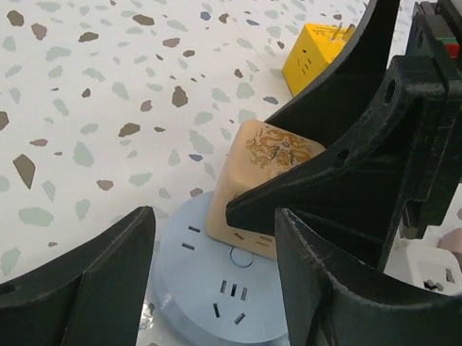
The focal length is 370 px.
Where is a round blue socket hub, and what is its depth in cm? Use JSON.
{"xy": [219, 292], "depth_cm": 20.5}
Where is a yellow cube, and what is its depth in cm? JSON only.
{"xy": [319, 43], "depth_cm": 33.6}
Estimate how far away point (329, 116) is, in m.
0.219
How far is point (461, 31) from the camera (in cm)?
13.1
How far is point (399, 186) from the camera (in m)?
0.134
